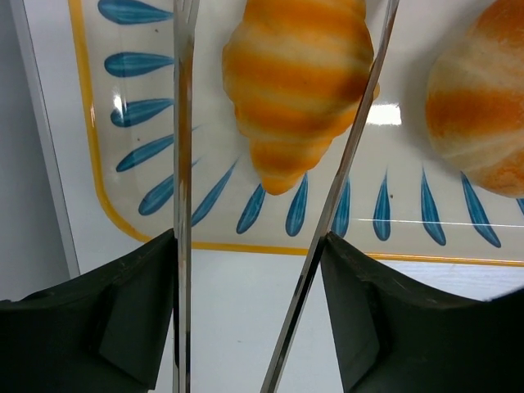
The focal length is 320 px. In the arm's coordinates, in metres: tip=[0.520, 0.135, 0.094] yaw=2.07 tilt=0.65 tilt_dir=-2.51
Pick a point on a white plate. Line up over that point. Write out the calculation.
White plate: at (386, 227)
Going straight down, the gripper lands at: (265, 200)
Offset right in the picture ≈ 0.082 m
Offset up in the picture ≈ -0.017 m
Picture right, in the arm's axes = (cos(yaw), sin(yaw)) = (cos(2.07), sin(2.07)) = (-0.479, 0.878)
Picture up, in the arm's axes = (-sin(yaw), cos(yaw)) = (-0.878, -0.479)
Move = offset right · picture right + offset up · picture up = 0.082 · (-0.479, 0.878) + (-0.017) · (-0.878, -0.479) = (-0.024, 0.080) m
Goal = tip + move = (0.520, 0.135) + (-0.024, 0.080) = (0.496, 0.215) m
Length of the move = √((-0.024)² + 0.080²) = 0.084 m
Already lined up (within 0.02 m)? 0.084 ≥ 0.02, so no
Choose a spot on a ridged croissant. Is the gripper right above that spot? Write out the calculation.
Ridged croissant: at (297, 56)
Going straight down, the gripper lands at: (265, 200)
Offset right in the picture ≈ 0.020 m
Offset up in the picture ≈ 0.081 m
Picture right, in the arm's axes = (cos(yaw), sin(yaw)) = (cos(2.07), sin(2.07)) = (-0.479, 0.878)
Picture up, in the arm's axes = (-sin(yaw), cos(yaw)) = (-0.878, -0.479)
Move = offset right · picture right + offset up · picture up = 0.020 · (-0.479, 0.878) + 0.081 · (-0.878, -0.479) = (-0.081, -0.021) m
Goal = tip + move = (0.520, 0.135) + (-0.081, -0.021) = (0.439, 0.114) m
Length of the move = √((-0.081)² + (-0.021)²) = 0.084 m
Lined up (within 0.02 m)? 0.084 ≥ 0.02, so no
